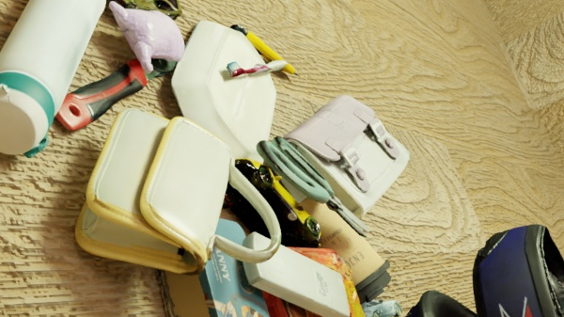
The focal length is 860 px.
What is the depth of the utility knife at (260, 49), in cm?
120.4
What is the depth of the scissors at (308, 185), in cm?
101.2
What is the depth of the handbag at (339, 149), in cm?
115.6
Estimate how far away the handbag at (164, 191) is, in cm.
78.3
